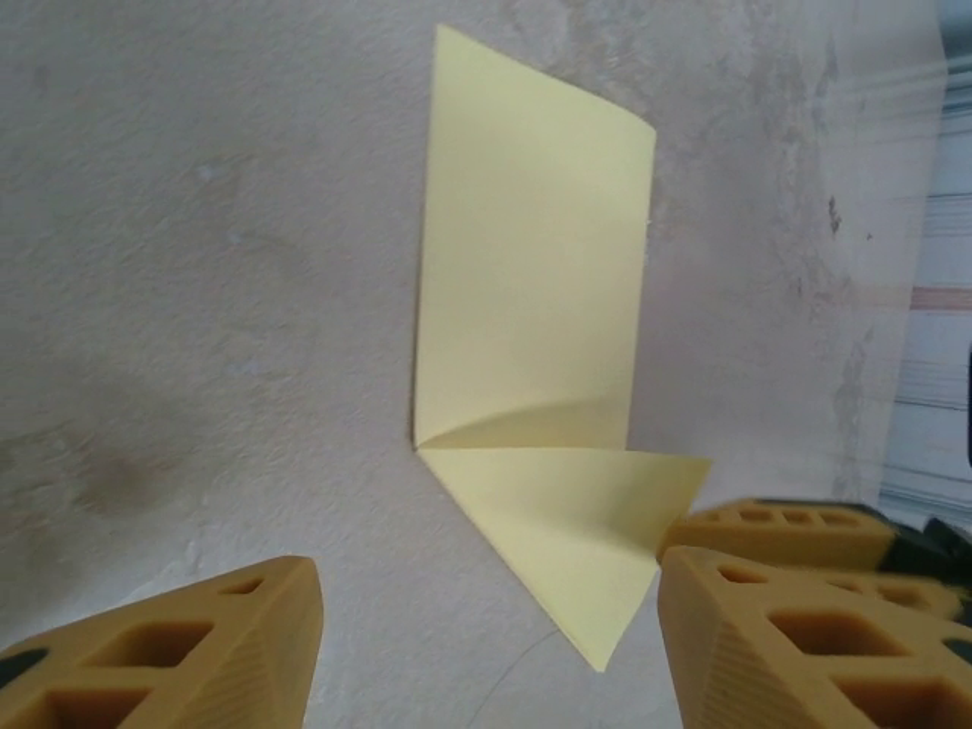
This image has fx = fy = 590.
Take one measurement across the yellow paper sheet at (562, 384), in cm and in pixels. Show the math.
Actual span ~ 16.8 cm
Endpoints: (552, 618), (576, 88)
Span in the image = sqrt((576 - 552)**2 + (618 - 88)**2) = 531 px
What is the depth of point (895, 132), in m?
0.480
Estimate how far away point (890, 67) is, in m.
0.444
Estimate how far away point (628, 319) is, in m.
0.211
